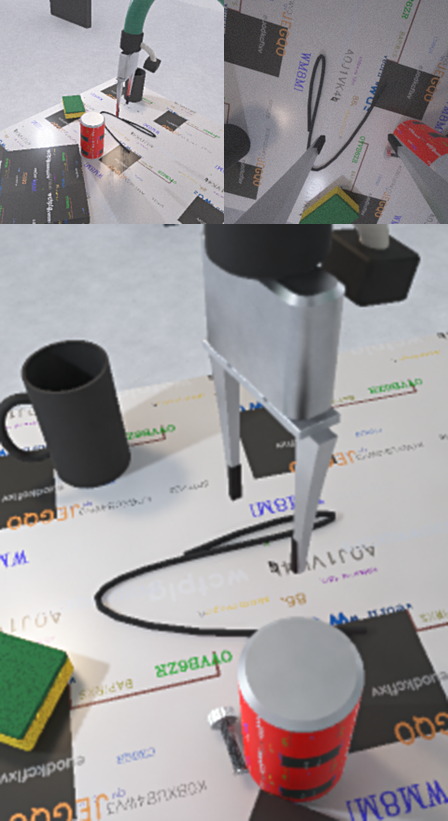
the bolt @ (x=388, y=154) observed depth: 24.4 cm
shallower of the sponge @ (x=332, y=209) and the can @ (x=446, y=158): The can
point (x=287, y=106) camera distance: 26.2 cm
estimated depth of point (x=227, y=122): 28.0 cm
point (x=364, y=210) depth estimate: 29.6 cm
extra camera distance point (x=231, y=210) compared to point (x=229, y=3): 98.5 cm
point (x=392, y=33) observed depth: 21.7 cm
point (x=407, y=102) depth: 23.9 cm
